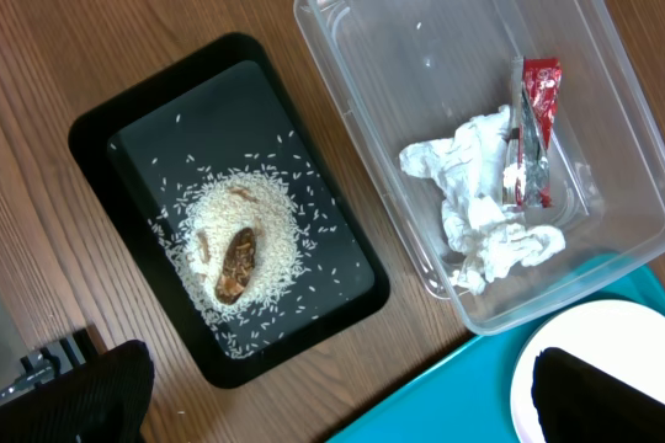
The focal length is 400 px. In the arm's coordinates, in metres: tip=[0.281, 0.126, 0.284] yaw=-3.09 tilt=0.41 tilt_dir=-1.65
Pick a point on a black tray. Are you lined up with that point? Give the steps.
Black tray: at (218, 90)
Where the gripper would land: (326, 242)
Gap right in the picture ≈ -0.102 m
Gap up in the picture ≈ 0.141 m
Picture right, in the arm's axes = (cos(yaw), sin(yaw)) = (cos(-3.09), sin(-3.09)) = (-0.999, -0.052)
Picture up, in the arm's axes = (-sin(yaw), cos(yaw)) = (0.052, -0.999)
Move = gap right * picture right + gap up * picture up = -0.102 * (-0.999, -0.052) + 0.141 * (0.052, -0.999) = (0.109, -0.136) m
Target = tip + move = (0.281, 0.126) + (0.109, -0.136) = (0.390, -0.010) m
Length of the move = sqrt(0.109^2 + (-0.136)^2) = 0.174 m
Lined up (within 0.02 m)? 0.174 >= 0.02, so no
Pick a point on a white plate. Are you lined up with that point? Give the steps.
White plate: at (612, 332)
Where the gripper would land: (326, 242)
Gap right in the picture ≈ 0.284 m
Gap up in the picture ≈ -0.087 m
Picture right, in the arm's axes = (cos(yaw), sin(yaw)) = (cos(-3.09), sin(-3.09)) = (-0.999, -0.052)
Picture up, in the arm's axes = (-sin(yaw), cos(yaw)) = (0.052, -0.999)
Move = gap right * picture right + gap up * picture up = 0.284 * (-0.999, -0.052) + (-0.087) * (0.052, -0.999) = (-0.288, 0.072) m
Target = tip + move = (0.281, 0.126) + (-0.288, 0.072) = (-0.007, 0.198) m
Length of the move = sqrt((-0.288)^2 + 0.072^2) = 0.297 m
Lined up (within 0.02 m)? 0.297 >= 0.02, so no
